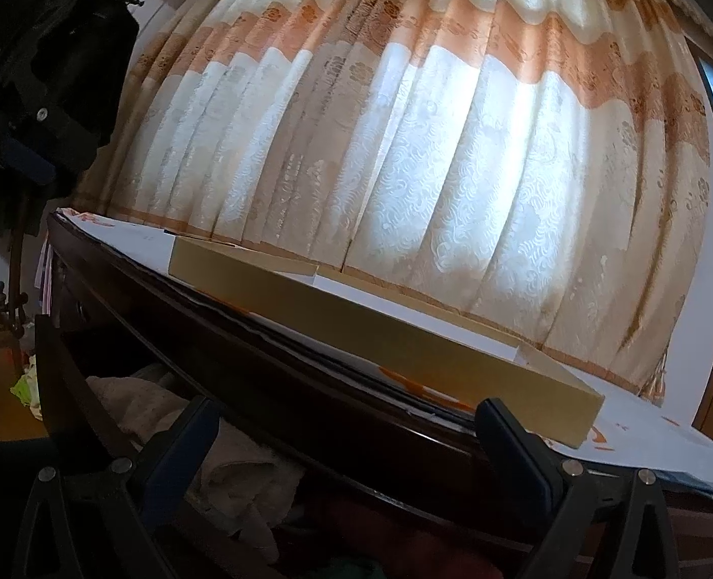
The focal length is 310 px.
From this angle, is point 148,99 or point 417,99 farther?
point 148,99

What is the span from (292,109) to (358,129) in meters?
0.223

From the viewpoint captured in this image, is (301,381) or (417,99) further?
(417,99)

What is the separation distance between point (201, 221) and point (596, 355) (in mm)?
1112

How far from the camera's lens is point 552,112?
53.9 cm

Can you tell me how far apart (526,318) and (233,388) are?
0.625 metres

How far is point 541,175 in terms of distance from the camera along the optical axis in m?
0.561

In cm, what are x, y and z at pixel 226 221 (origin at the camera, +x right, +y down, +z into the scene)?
(-38.6, -21.0, 85.7)

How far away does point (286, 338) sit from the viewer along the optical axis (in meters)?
0.147

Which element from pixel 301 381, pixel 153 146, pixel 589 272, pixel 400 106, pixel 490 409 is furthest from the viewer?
pixel 153 146

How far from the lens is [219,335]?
0.145m

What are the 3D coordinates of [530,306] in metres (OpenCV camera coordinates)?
(0.375, 0.033, 0.593)

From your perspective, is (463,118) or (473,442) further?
(463,118)

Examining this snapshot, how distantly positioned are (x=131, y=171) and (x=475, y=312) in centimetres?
144.6

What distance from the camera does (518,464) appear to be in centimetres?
7.1

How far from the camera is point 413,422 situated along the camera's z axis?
11.5 cm

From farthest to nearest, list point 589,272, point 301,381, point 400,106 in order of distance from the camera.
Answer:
point 400,106
point 589,272
point 301,381

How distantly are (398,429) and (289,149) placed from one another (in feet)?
2.700

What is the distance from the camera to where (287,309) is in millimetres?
156

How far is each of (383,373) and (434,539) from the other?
9.4 cm

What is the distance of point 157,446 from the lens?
63mm

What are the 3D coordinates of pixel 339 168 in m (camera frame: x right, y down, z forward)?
(-0.042, -0.309, 0.748)

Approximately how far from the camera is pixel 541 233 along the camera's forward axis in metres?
0.575
